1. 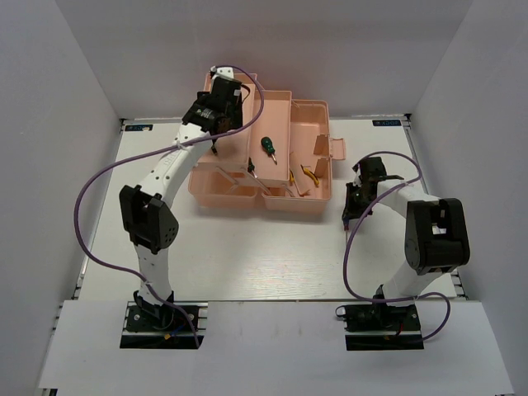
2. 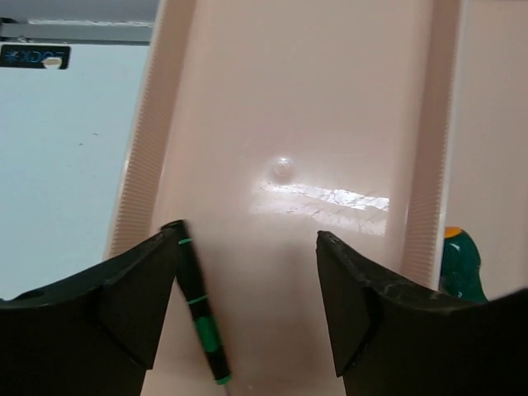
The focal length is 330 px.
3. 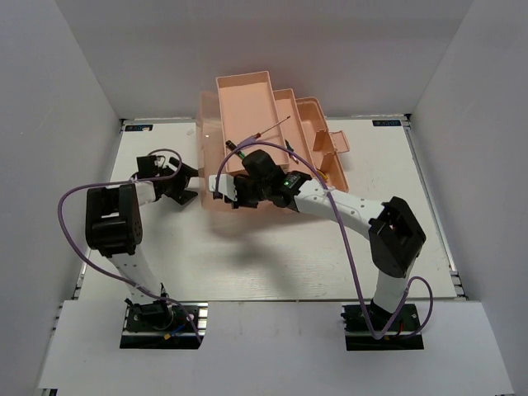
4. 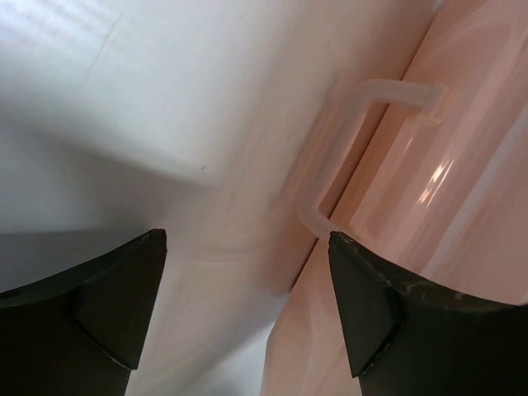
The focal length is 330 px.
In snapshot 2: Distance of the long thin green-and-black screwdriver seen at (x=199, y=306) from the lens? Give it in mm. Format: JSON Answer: {"estimate_mm": 194}
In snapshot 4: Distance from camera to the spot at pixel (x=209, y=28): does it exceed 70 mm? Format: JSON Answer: {"estimate": true}
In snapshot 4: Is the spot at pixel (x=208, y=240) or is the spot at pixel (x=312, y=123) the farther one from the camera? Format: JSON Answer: {"estimate": "spot at pixel (x=312, y=123)"}
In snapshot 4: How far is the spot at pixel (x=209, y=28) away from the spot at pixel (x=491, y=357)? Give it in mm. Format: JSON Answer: {"estimate_mm": 126}
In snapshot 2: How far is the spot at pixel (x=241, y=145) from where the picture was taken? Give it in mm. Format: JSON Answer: {"estimate_mm": 211}
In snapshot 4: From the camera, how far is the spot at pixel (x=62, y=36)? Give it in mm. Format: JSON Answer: {"estimate_mm": 85}
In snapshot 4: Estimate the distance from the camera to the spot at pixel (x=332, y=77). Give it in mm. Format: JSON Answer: {"estimate_mm": 223}
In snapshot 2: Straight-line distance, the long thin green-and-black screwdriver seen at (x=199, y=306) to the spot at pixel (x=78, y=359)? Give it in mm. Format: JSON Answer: {"estimate_mm": 127}
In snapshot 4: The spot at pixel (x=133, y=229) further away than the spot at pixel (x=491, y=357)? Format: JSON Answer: {"estimate": true}
